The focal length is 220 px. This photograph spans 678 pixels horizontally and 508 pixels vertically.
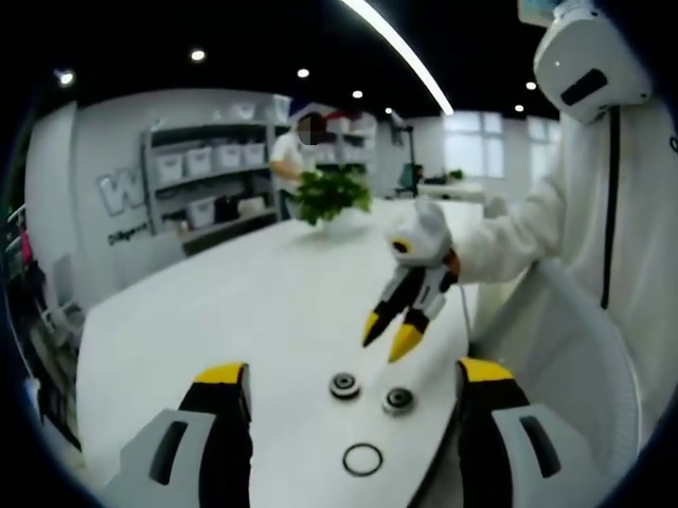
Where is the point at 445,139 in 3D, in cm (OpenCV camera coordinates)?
(227.9, -283.4, 435.9)

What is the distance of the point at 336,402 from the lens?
0.867ft

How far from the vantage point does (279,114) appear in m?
2.33

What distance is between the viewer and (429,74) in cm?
235.8

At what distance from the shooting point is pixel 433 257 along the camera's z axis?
0.26m

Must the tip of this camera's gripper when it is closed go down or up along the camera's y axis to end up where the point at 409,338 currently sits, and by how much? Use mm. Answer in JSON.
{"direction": "down", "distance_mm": 32}

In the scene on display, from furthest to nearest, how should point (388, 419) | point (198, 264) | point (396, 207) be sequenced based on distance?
point (396, 207) → point (198, 264) → point (388, 419)

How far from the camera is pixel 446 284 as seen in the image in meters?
0.26

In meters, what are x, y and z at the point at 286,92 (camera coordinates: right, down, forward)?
(-0.979, -2.676, 2.759)

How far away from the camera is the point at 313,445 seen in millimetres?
202

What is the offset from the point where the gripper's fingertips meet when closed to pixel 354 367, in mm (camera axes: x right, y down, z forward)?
(6, 110, 209)

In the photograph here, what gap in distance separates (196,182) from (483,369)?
2.91 meters

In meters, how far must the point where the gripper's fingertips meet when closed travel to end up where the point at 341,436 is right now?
0.19

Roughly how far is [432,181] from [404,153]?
63.29 inches

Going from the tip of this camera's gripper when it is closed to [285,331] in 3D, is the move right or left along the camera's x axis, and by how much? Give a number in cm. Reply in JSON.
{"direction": "left", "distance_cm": 12.8}

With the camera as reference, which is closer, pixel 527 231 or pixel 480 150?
pixel 527 231

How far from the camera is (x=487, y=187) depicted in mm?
4179

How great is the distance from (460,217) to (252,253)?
1.13 metres

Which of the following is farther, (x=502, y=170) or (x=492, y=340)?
(x=502, y=170)

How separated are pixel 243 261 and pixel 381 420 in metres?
0.77

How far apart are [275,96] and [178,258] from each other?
240.1cm

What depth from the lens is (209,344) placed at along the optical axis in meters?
0.38

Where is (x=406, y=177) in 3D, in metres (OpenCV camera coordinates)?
(0.591, -0.842, 2.122)

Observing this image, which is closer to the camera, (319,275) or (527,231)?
(527,231)

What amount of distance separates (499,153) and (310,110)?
4.05 meters

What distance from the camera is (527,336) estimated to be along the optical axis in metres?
0.21

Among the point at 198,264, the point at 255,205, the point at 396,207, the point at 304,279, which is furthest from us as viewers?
the point at 255,205
